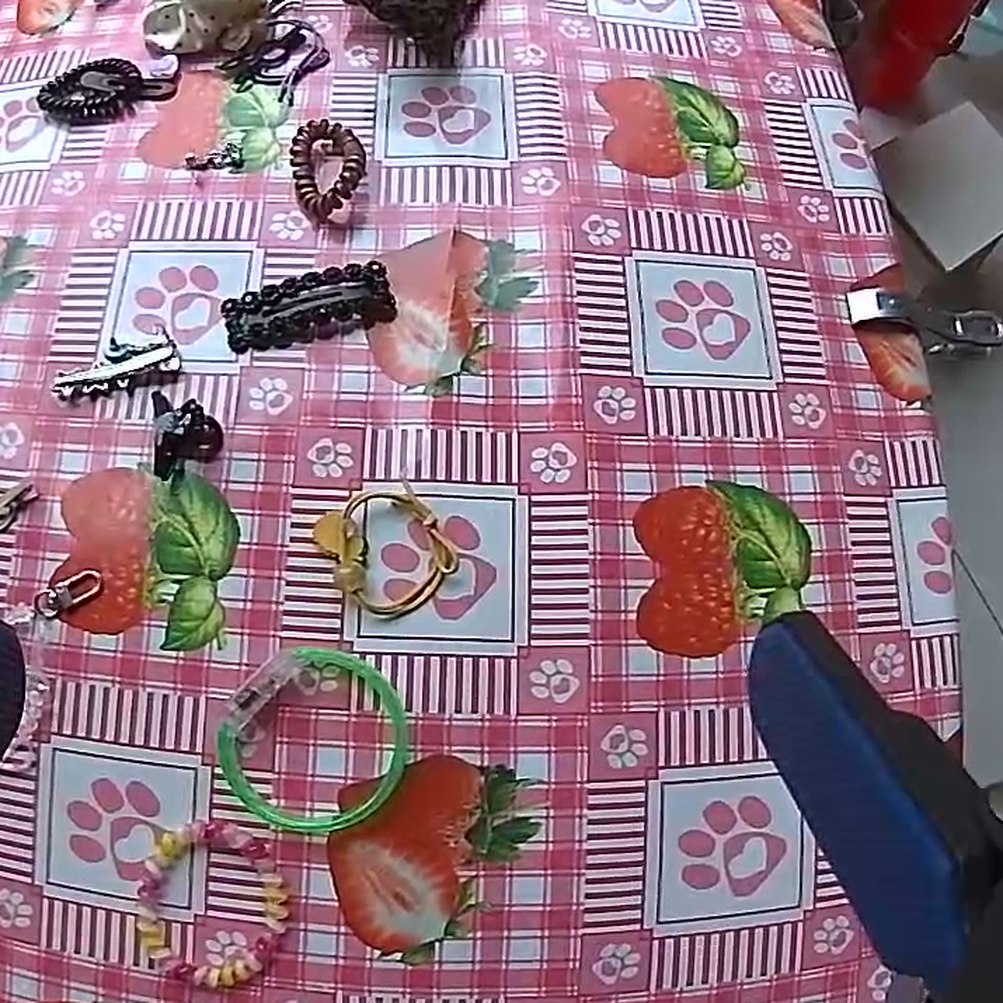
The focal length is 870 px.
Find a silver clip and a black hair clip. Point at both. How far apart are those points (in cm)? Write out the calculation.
Silver clip: at (948, 334), depth ≈ 40.1 cm
Black hair clip: at (324, 302), depth ≈ 40.3 cm
Offset in the image plane ≈ 33.9 cm
Depth offset = 40.3 - 40.1 = 0.2 cm
Total distance = sqrt(offset in the image plane^2 + depth offset^2) = sqrt(33.9^2 + 0.2^2) = 33.9 cm
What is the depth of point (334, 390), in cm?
39.3
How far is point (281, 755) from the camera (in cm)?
32.6
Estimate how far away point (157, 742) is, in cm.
32.8
